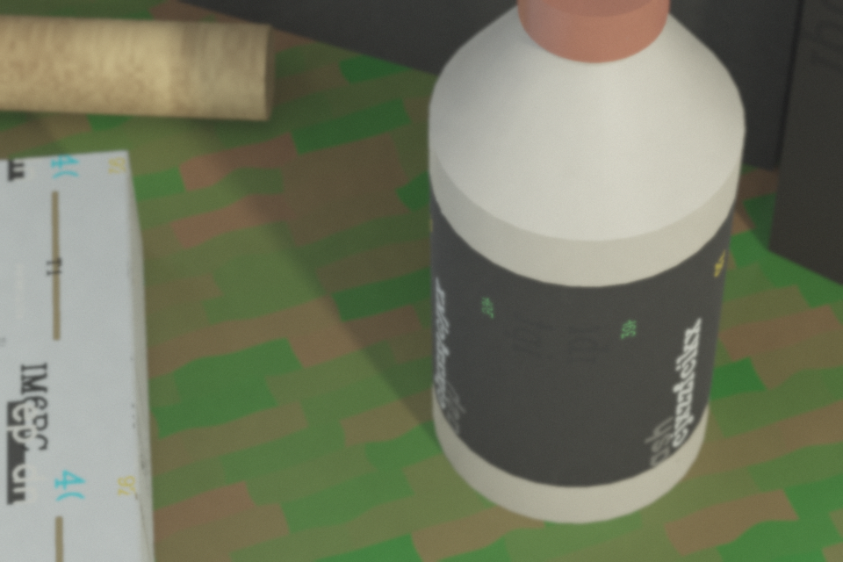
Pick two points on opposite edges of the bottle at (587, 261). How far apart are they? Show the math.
Actual size ≈ 6.4 cm
Edges: (431, 261), (727, 261)
Size in pixels = 727 - 431 = 296 px
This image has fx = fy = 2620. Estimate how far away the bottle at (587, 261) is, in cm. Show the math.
Depth = focal length × actual size / size in pixels = 2620 × 6.4 / 296 = 56.6 cm
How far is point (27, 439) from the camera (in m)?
0.582
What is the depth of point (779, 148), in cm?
67.6
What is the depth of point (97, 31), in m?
0.675
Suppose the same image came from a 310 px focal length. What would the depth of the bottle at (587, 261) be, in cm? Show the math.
Depth = focal length × actual size / size in pixels = 310 × 6.4 / 296 = 6.7 cm
